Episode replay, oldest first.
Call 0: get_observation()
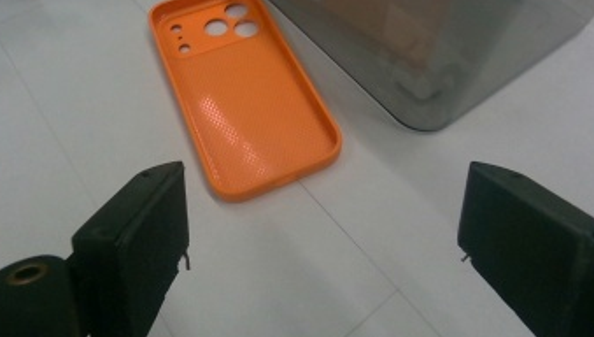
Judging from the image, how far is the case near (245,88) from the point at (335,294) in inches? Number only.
5.1
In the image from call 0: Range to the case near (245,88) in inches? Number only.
9.1
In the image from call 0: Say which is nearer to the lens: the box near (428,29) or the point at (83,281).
point at (83,281)
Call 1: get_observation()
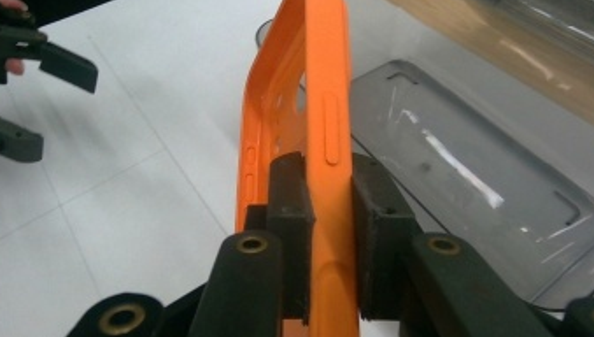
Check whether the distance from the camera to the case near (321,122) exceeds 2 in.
Yep.
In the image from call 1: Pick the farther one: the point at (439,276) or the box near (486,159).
box near (486,159)
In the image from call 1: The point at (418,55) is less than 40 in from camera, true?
Yep.
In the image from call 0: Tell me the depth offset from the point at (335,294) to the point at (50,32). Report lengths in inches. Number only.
3.3
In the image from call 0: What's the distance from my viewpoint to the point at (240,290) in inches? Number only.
7.0
